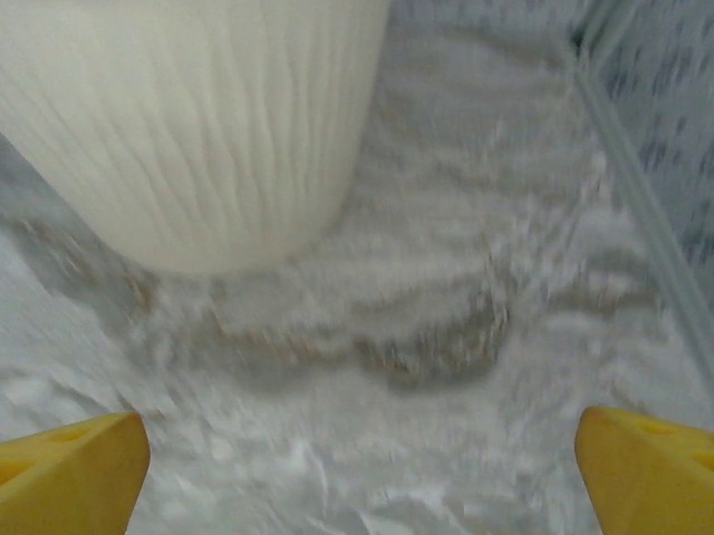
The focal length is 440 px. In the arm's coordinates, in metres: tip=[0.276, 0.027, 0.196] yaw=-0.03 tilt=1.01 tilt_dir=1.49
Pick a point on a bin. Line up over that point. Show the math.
Bin: at (190, 123)
Where the gripper would land: (339, 502)
Error right in the picture ≈ -0.070 m
Error up in the picture ≈ 0.133 m
Picture right, in the arm's axes = (cos(yaw), sin(yaw)) = (cos(-0.03), sin(-0.03)) = (1.000, -0.030)
Picture up, in the arm's axes = (-sin(yaw), cos(yaw)) = (0.030, 1.000)
Move = error right × picture right + error up × picture up = -0.070 × (1.000, -0.030) + 0.133 × (0.030, 1.000) = (-0.066, 0.135) m
New position = tip + move = (0.276, 0.027) + (-0.066, 0.135) = (0.210, 0.162) m
Distance to move = √((-0.066)² + 0.135²) = 0.150 m
Lined up before the move (within 0.02 m)? 0.150 ≥ 0.02, so no
